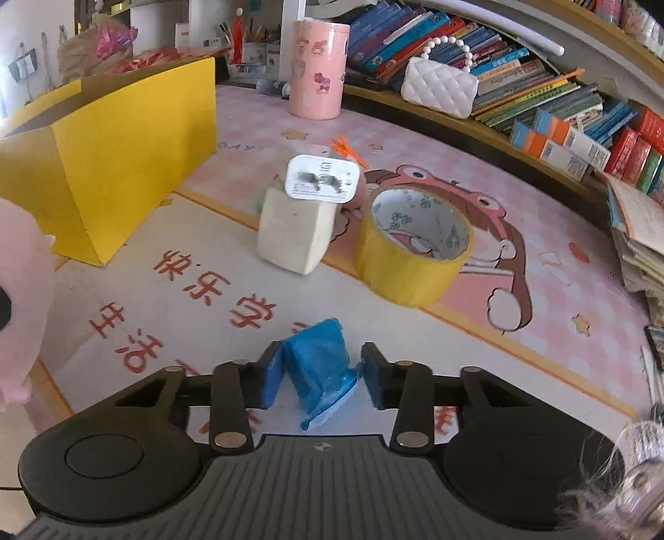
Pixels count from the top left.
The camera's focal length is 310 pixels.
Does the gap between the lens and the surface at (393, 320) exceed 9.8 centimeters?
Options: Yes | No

Yes

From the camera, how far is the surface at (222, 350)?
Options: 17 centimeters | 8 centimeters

17 centimeters

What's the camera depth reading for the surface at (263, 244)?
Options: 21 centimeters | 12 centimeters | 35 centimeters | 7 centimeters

21 centimeters

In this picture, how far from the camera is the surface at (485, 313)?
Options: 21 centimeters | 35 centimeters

21 centimeters

